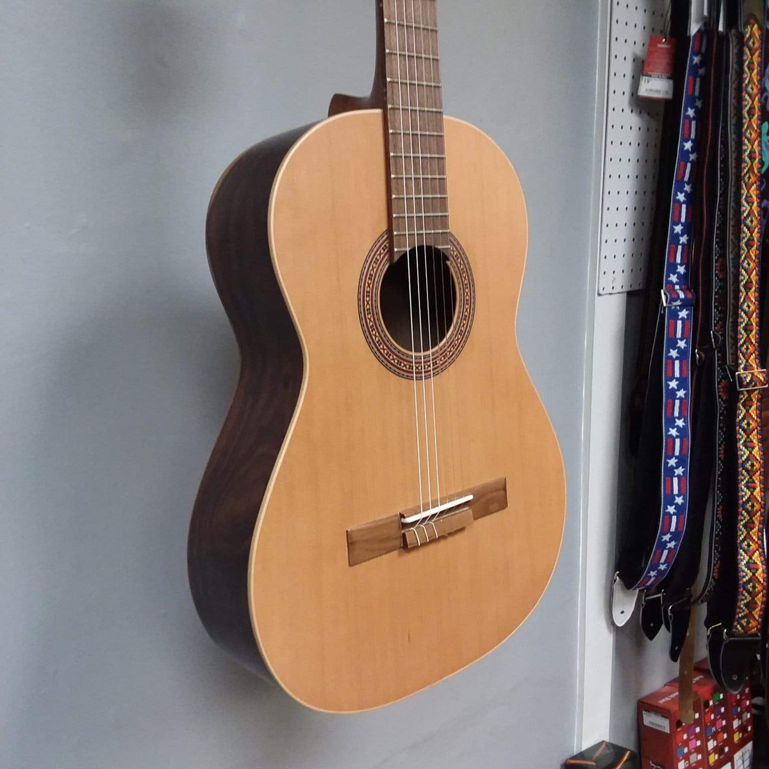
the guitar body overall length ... 19.6 inches
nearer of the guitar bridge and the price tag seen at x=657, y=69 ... the guitar bridge
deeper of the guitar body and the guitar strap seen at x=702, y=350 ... the guitar strap
